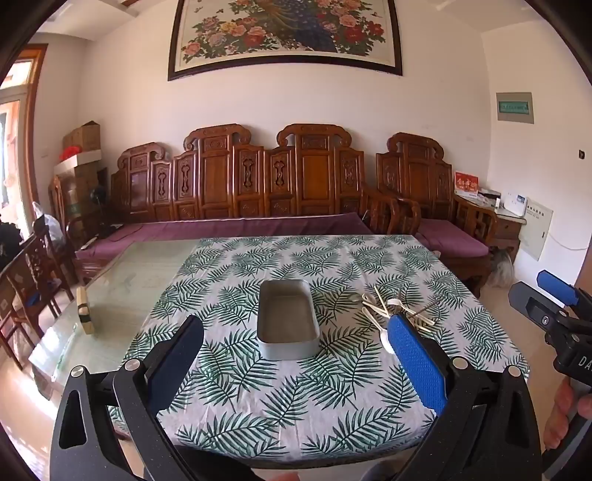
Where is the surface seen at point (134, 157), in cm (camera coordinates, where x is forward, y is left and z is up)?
(141.3, 132.7, 78.2)

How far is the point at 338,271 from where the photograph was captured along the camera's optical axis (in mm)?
710

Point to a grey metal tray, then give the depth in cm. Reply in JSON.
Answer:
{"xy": [288, 320], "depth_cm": 51.8}

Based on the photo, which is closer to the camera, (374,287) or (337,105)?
(374,287)

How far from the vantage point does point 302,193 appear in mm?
1532

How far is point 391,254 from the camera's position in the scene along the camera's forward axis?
0.81 m

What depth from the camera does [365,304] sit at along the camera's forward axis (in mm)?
563

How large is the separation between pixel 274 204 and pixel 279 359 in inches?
49.60

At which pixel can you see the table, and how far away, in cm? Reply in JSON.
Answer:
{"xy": [130, 281], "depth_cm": 63.9}

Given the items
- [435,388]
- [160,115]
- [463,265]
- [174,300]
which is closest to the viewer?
[435,388]

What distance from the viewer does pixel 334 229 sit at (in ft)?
4.32

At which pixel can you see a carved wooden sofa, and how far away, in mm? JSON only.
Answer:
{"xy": [259, 185], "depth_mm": 1517}

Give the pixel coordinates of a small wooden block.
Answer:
(84,308)

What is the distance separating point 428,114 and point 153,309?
209.1 centimetres

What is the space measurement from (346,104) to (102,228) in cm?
210.3

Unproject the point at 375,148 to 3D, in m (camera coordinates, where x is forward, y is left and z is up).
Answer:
(1.493, -0.593, 0.766)

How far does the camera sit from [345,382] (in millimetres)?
363

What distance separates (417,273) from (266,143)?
51.91 inches

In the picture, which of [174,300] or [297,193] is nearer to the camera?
[174,300]

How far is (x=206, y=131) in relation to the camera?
4.574ft

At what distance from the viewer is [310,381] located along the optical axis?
370 millimetres
